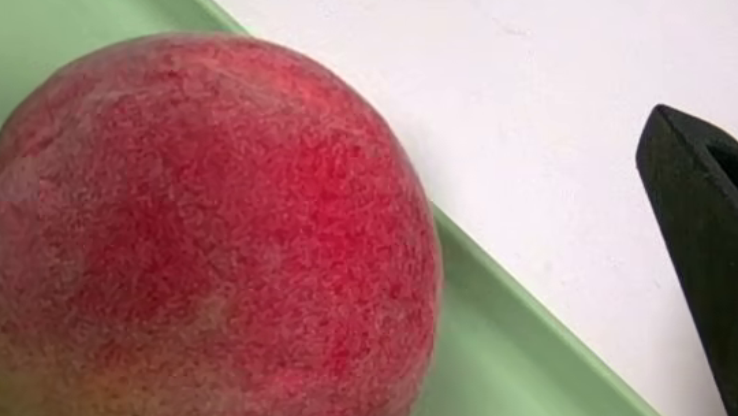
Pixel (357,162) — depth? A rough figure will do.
4 inches
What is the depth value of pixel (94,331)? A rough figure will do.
4 inches
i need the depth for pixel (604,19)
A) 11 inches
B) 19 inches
A
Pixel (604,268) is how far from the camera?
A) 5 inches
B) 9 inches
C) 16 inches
B
